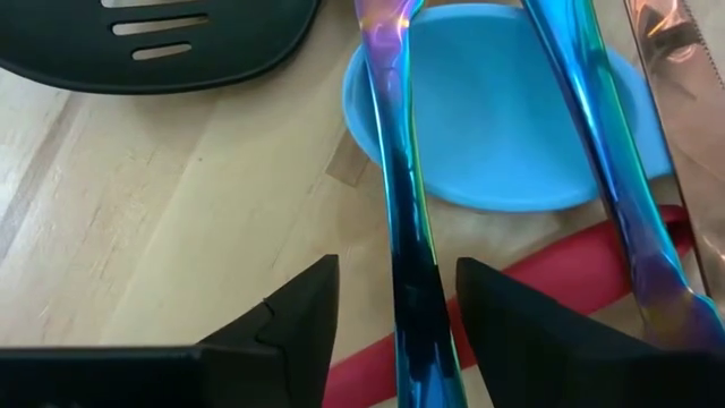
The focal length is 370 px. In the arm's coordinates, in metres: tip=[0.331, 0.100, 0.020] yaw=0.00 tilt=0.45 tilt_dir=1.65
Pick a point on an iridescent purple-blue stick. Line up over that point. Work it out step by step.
Iridescent purple-blue stick: at (399, 194)
Spot straight below the gripper: (399, 271)
Error right in the picture ≈ 0.000 m
Error up in the picture ≈ 0.022 m
Picture right, in the arm's axes = (cos(yaw), sin(yaw)) = (cos(0.00), sin(0.00)) = (1.000, 0.000)
Picture up, in the arm's axes = (-sin(yaw), cos(yaw)) = (0.000, 1.000)
Move = error right · picture right + error up · picture up = 0.000 · (1.000, 0.000) + 0.022 · (0.000, 1.000) = (0.000, 0.022) m
Goal = tip + move = (0.331, 0.100) + (0.000, 0.022) = (0.331, 0.122) m
Length of the move = √(0.000² + 0.022²) = 0.022 m
Lined up to begin with (within 0.02 m)? 0.022 ≥ 0.02, so no
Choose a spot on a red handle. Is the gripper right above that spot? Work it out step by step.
Red handle: at (543, 272)
Spot straight below the gripper: (399, 271)
Error right in the picture ≈ 0.043 m
Error up in the picture ≈ -0.001 m
Picture right, in the arm's axes = (cos(yaw), sin(yaw)) = (cos(0.00), sin(0.00)) = (1.000, 0.000)
Picture up, in the arm's axes = (-sin(yaw), cos(yaw)) = (0.000, 1.000)
Move = error right · picture right + error up · picture up = 0.043 · (1.000, 0.000) + (-0.001) · (0.000, 1.000) = (0.043, -0.001) m
Goal = tip + move = (0.331, 0.100) + (0.043, -0.001) = (0.374, 0.099) m
Length of the move = √(0.043² + (-0.001)²) = 0.043 m
Lined up (within 0.02 m)? 0.043 ≥ 0.02, so no
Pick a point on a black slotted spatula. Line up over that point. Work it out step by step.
Black slotted spatula: at (159, 41)
Spot straight below the gripper: (399, 271)
Error right in the picture ≈ -0.088 m
Error up in the picture ≈ 0.082 m
Picture right, in the arm's axes = (cos(yaw), sin(yaw)) = (cos(0.00), sin(0.00)) = (1.000, 0.000)
Picture up, in the arm's axes = (-sin(yaw), cos(yaw)) = (0.000, 1.000)
Move = error right · picture right + error up · picture up = -0.088 · (1.000, 0.000) + 0.082 · (0.000, 1.000) = (-0.088, 0.082) m
Goal = tip + move = (0.331, 0.100) + (-0.088, 0.082) = (0.243, 0.182) m
Length of the move = √((-0.088)² + 0.082²) = 0.120 m
Lined up to begin with (within 0.02 m)? 0.120 ≥ 0.02, so no
